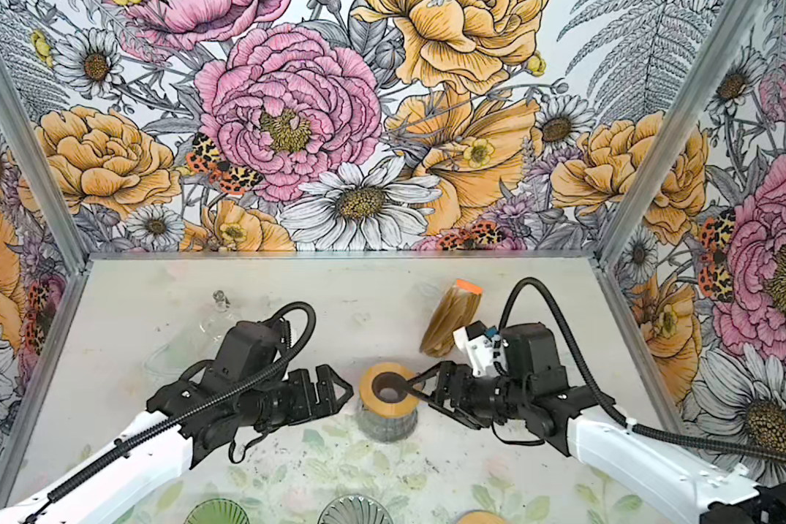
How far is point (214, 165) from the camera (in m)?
1.111
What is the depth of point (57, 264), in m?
1.211
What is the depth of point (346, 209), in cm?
120.3
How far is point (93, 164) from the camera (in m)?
1.108
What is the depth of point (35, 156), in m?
1.060
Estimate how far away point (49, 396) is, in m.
1.013
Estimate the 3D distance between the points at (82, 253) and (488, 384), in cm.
94.8
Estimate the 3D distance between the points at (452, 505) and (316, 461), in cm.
22.9
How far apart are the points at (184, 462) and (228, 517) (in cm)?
30.3
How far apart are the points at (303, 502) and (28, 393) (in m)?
0.586
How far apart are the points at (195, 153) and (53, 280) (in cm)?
41.7
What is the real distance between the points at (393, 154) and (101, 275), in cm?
68.0
